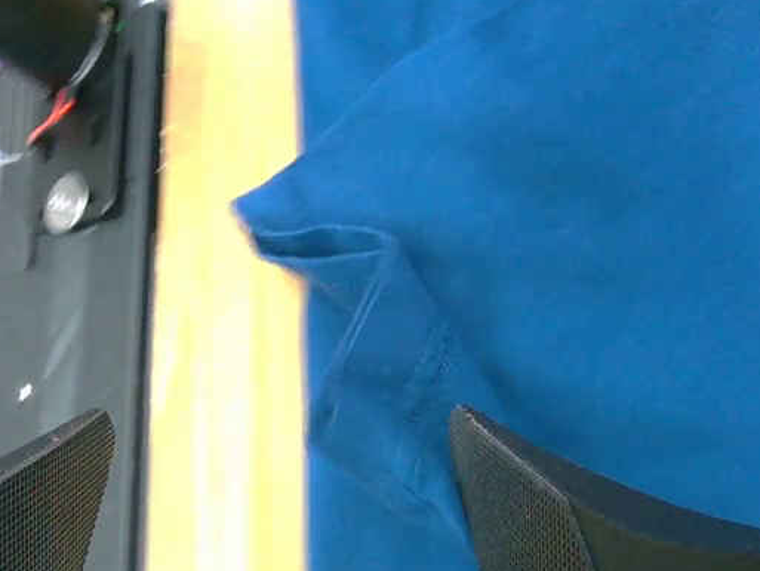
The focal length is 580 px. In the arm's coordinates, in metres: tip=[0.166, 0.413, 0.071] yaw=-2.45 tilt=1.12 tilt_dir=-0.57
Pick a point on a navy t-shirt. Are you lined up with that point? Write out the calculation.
Navy t-shirt: at (522, 209)
Spot straight below the gripper: (343, 421)
Error right in the image: about 0.056 m
Error up in the image: about 0.059 m
Image right, in the arm's axes = (cos(yaw), sin(yaw)) = (cos(-2.45), sin(-2.45)) = (-0.770, -0.638)
Image up, in the arm's axes = (-sin(yaw), cos(yaw)) = (0.638, -0.770)
Move = error right * image right + error up * image up = 0.056 * (-0.770, -0.638) + 0.059 * (0.638, -0.770) = (-0.005, -0.081) m
Target = tip + move = (0.166, 0.413) + (-0.005, -0.081) = (0.161, 0.332) m
Distance to move = sqrt((-0.005)^2 + (-0.081)^2) = 0.081 m
Lined up (within 0.02 m)? 0.081 >= 0.02, so no
